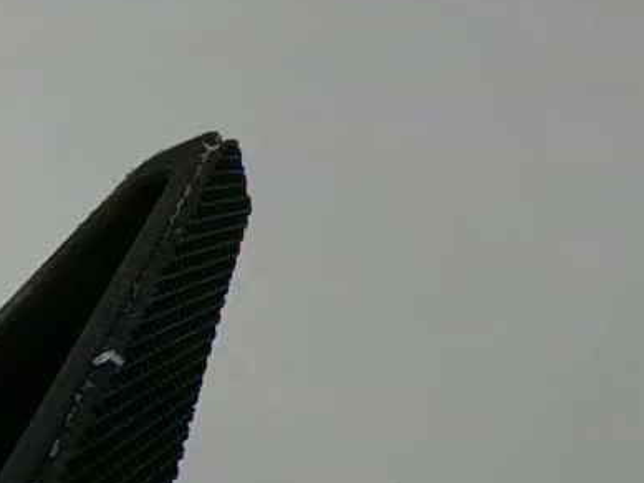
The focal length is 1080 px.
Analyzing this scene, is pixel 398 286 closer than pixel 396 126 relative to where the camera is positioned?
Yes

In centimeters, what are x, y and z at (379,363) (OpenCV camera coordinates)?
(1.5, 2.9, 26.4)

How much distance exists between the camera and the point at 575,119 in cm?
31.4

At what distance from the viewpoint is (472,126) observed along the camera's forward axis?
1.046 feet

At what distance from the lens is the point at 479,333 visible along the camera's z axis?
10.45 inches

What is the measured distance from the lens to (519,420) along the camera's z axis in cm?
24.6

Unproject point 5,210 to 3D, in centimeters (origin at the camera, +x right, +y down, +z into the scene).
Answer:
(-8.5, -0.9, 32.5)

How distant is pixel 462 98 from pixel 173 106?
89 mm

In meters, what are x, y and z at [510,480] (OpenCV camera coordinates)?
(0.042, 0.052, 0.235)

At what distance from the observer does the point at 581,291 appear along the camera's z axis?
268 millimetres

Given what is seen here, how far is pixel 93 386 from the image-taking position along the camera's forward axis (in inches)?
3.72

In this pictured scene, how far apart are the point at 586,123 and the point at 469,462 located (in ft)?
0.392

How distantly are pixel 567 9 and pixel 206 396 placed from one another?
18.1cm

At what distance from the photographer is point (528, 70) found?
1.095ft

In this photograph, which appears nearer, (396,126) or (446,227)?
(446,227)

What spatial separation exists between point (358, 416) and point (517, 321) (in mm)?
46

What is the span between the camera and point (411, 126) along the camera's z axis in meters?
0.323

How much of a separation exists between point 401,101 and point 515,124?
37 mm

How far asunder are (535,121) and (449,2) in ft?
0.231

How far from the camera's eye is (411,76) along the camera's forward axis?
340 millimetres
